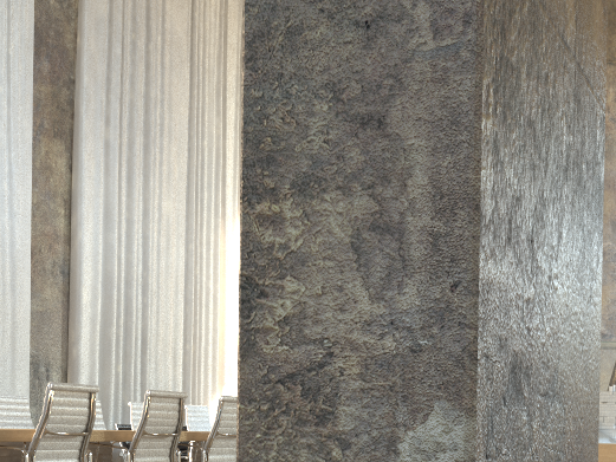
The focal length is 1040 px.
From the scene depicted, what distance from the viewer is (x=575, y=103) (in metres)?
2.43

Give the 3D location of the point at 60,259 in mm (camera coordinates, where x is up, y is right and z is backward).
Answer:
(-405, -3216, -14149)

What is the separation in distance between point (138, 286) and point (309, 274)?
1380cm

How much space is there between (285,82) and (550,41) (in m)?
0.63

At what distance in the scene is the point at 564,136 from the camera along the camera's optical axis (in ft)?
7.61

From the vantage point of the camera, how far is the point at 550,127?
220 centimetres

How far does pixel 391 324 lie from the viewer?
1.74 meters

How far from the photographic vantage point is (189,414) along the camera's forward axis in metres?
10.4

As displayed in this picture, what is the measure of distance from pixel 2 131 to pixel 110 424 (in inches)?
158

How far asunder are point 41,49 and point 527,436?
13150mm

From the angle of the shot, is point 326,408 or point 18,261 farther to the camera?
point 18,261

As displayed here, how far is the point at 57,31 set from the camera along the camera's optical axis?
14.6m

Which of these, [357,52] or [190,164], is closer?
[357,52]

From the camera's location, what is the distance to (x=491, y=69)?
181 centimetres

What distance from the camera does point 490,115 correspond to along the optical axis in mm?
1794

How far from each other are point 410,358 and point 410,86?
0.45 meters

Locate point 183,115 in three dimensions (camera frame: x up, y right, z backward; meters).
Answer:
(1.70, -1.87, -16.83)

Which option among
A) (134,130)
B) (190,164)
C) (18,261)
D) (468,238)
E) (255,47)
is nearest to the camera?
(468,238)

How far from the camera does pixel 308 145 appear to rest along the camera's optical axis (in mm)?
1874

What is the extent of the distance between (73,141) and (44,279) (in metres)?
1.97

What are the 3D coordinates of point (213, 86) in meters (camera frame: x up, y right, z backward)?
(2.23, -1.48, -17.69)

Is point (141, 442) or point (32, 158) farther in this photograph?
point (32, 158)

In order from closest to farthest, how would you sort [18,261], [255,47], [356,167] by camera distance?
1. [356,167]
2. [255,47]
3. [18,261]
